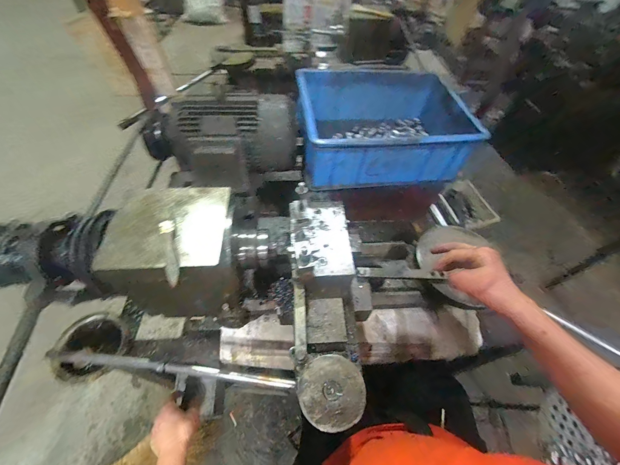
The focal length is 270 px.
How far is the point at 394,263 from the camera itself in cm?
64.3

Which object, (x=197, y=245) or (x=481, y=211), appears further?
(x=481, y=211)

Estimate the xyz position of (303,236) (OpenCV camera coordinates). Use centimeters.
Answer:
(-1.2, 0.7, 54.8)

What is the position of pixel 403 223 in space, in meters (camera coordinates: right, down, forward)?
(0.282, -0.028, 0.826)

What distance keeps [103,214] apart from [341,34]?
1.143 m

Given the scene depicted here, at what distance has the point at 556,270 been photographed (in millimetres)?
1727

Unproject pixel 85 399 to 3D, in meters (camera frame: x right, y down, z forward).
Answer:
(-0.907, 0.677, 1.113)

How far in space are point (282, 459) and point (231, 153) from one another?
1156 millimetres

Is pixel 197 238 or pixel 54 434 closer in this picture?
pixel 197 238

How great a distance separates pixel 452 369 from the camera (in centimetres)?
73.0

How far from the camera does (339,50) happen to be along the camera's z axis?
123.2cm

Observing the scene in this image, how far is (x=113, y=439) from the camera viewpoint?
1100mm

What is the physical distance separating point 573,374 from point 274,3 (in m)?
2.907

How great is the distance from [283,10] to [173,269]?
2.720 m

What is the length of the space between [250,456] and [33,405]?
895mm

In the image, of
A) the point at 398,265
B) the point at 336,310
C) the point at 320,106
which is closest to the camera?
the point at 336,310

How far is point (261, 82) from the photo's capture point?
48.85 inches

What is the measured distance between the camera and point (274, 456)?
1076 millimetres

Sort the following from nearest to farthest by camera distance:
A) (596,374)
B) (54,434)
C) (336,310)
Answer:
(596,374), (336,310), (54,434)

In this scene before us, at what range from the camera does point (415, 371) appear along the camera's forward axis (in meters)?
0.600

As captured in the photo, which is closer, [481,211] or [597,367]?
[597,367]

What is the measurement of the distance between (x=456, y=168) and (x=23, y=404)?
5.780 feet

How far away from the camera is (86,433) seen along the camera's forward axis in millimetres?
1118
